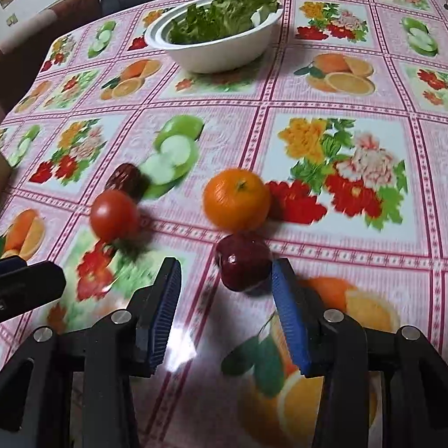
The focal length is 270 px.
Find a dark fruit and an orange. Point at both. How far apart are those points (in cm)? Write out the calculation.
Dark fruit: at (243, 257), depth ~ 11.6 cm
Orange: at (236, 199), depth ~ 13.3 cm
Gap across the image ~ 2.5 cm
Depth gap = 13.3 - 11.6 = 1.7 cm
Straight-line distance = sqrt(gap across the image**2 + depth gap**2) = sqrt(2.5**2 + 1.7**2) = 3.0 cm
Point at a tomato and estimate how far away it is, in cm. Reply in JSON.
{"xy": [114, 217], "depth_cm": 14.7}
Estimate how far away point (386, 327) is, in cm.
10.1
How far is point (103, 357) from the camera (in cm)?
5.7
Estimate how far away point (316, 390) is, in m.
0.092
